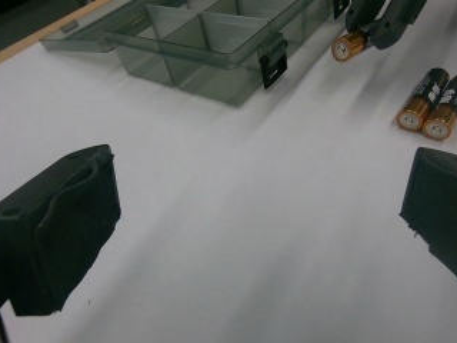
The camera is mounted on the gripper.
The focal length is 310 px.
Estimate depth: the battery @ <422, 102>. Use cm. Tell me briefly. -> It's about 17.8cm away.
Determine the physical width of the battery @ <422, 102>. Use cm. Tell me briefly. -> roughly 1.5cm
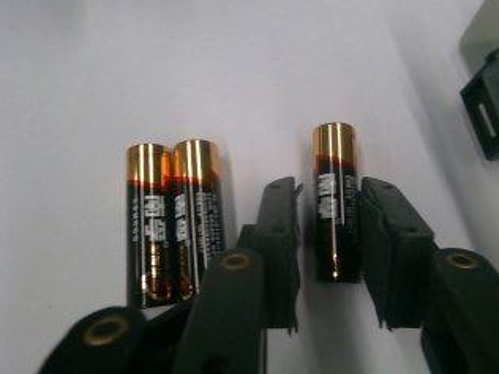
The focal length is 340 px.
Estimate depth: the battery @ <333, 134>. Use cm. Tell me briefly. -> It's about 9.3cm away.
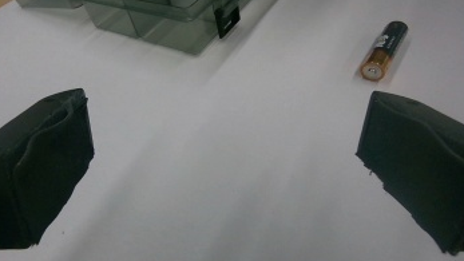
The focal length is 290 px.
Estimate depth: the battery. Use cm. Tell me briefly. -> It's about 17.6cm away.
